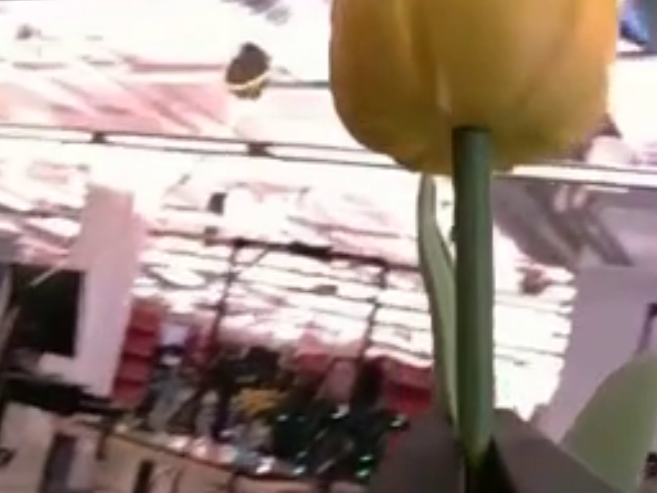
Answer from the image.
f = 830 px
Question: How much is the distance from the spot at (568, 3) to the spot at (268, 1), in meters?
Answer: Around 3.54 m.

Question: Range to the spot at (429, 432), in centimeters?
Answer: The depth is 9 cm.

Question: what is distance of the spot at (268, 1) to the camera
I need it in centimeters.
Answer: It's about 349 cm away.

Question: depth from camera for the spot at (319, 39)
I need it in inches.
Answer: Maybe 147 in.

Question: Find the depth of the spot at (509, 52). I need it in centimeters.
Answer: Approximately 9 cm.

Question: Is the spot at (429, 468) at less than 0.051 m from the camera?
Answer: nope

